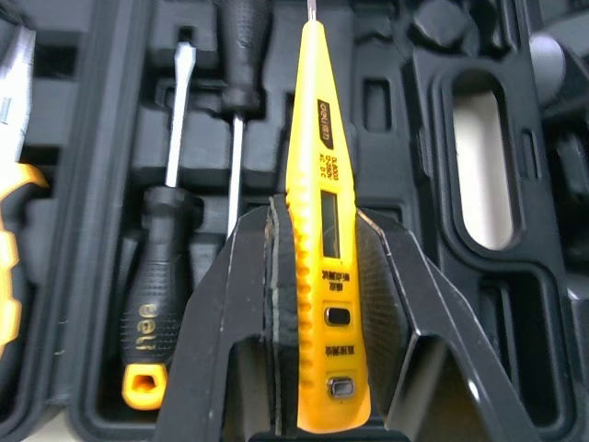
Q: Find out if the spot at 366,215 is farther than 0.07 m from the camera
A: yes
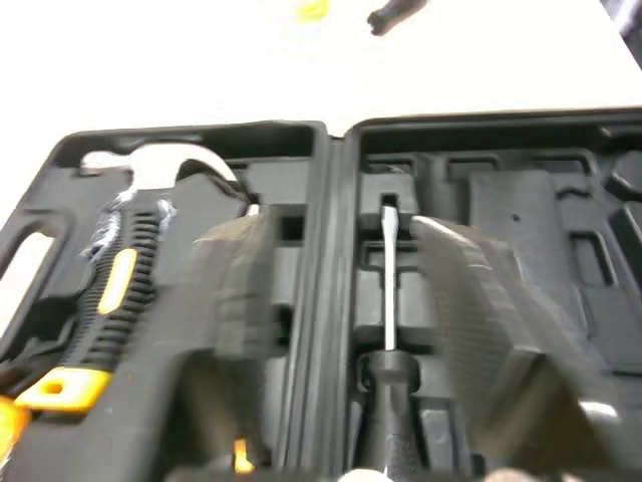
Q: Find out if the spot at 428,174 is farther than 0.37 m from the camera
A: no
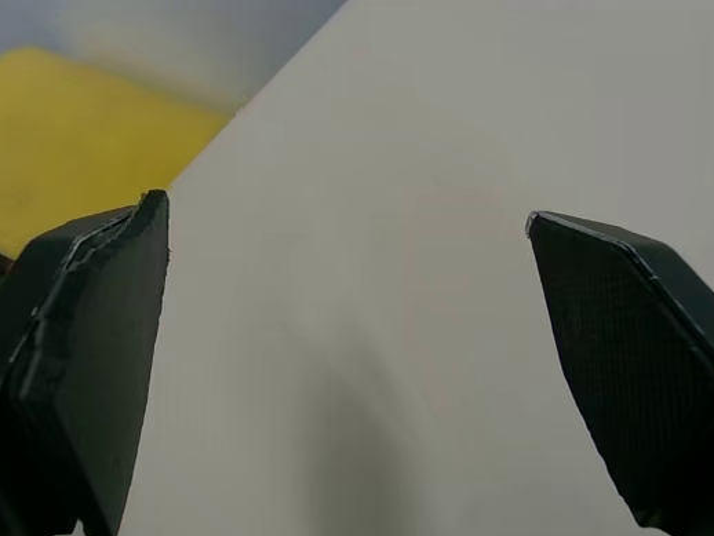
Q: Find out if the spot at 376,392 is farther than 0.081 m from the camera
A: yes
